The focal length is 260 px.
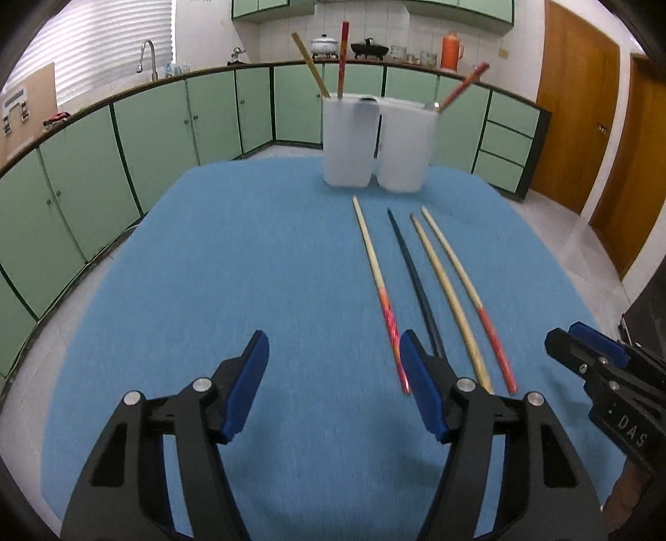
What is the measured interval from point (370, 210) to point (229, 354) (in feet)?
0.714

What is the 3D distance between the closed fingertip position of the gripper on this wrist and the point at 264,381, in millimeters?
57

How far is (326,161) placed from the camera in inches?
12.68

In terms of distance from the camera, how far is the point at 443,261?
0.234m

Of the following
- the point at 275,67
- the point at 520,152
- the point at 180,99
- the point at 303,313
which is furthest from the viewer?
the point at 275,67

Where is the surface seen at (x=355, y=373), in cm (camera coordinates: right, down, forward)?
(1.3, 6.3, 15.4)

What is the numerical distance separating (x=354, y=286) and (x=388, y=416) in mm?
106

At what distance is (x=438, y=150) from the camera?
1583 mm

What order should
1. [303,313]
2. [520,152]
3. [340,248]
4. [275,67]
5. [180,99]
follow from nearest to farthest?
[303,313] → [340,248] → [180,99] → [520,152] → [275,67]

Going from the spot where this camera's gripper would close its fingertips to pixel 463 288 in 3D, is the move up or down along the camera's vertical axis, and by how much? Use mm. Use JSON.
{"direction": "up", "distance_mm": 21}

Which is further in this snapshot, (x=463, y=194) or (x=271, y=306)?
(x=463, y=194)

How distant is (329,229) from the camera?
263 millimetres

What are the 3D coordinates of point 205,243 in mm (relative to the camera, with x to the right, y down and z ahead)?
(-135, -31, 243)

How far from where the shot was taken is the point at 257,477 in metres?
0.102

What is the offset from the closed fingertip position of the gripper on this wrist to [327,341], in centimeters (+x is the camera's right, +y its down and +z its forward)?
(-0.5, 1.1, 4.0)

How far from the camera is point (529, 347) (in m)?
0.163

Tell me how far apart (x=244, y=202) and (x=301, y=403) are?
0.252 metres

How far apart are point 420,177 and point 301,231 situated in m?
0.190

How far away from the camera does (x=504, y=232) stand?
283 mm

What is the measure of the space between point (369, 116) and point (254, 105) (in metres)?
1.885

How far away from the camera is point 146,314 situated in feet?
0.573

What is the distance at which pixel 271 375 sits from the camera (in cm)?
15.0

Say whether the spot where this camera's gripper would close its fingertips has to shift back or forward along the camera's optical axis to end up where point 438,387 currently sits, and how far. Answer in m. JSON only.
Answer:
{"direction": "back", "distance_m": 0.056}

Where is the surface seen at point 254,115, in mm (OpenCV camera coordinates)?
(-634, -1240, 1671)

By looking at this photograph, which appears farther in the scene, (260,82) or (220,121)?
(260,82)

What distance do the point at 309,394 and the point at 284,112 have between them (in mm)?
2249

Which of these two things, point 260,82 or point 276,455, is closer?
point 276,455
